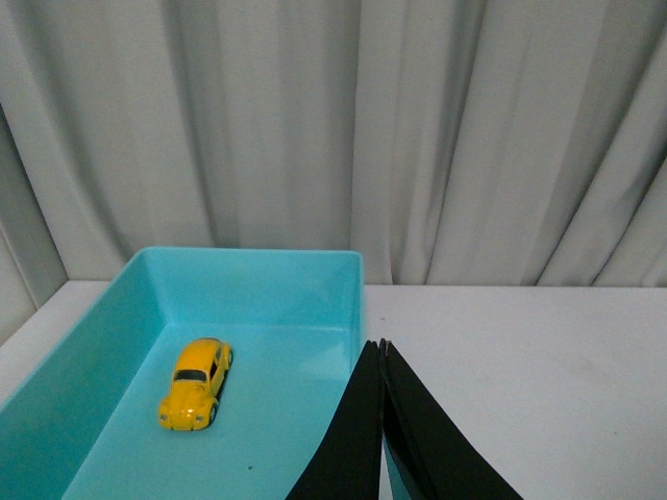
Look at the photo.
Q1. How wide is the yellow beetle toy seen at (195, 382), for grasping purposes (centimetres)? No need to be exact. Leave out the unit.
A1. 4

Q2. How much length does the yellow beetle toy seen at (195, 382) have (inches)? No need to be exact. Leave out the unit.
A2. 4

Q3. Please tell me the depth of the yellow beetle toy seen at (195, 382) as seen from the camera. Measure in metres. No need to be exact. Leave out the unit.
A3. 0.38

